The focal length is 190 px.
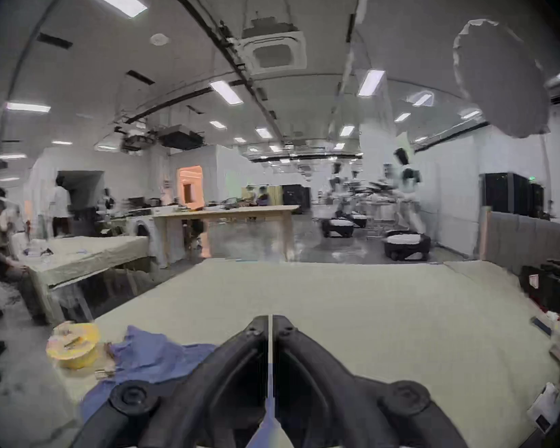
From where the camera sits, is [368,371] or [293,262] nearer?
[368,371]

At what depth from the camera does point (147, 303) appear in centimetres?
64.1

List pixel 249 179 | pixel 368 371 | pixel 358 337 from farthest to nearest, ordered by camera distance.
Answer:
pixel 249 179 → pixel 358 337 → pixel 368 371

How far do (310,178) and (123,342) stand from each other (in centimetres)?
807.8

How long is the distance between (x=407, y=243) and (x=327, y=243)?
1549 mm

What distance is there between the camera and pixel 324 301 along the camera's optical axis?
26.99 inches

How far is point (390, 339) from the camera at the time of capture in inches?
16.80

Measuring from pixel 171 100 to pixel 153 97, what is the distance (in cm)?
147.7

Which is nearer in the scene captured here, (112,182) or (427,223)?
(427,223)

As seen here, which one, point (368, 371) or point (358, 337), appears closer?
point (368, 371)

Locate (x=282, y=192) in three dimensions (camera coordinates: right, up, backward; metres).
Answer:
(0.098, 1.319, -8.041)

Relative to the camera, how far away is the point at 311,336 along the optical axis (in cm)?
48.9

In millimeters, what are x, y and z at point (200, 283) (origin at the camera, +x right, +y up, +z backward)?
(-398, -298, -885)

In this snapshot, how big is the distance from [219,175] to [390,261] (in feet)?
20.874

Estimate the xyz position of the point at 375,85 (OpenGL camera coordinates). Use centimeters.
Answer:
(217.1, 312.0, -327.9)

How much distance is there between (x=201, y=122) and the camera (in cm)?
747.6

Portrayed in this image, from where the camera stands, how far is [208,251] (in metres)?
3.356

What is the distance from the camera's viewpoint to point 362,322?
530 millimetres

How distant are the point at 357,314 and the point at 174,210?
2499 millimetres

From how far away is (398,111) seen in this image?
19.373ft

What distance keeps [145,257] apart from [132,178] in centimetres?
631.3

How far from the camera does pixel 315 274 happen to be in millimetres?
973

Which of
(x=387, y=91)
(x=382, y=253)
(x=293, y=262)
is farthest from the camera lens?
(x=387, y=91)
